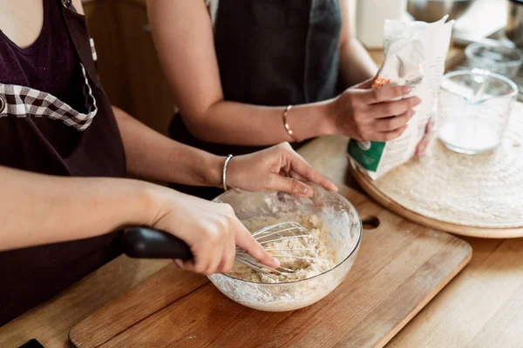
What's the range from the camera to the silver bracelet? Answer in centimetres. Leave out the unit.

121.2

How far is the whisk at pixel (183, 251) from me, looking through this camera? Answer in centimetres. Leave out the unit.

97.2

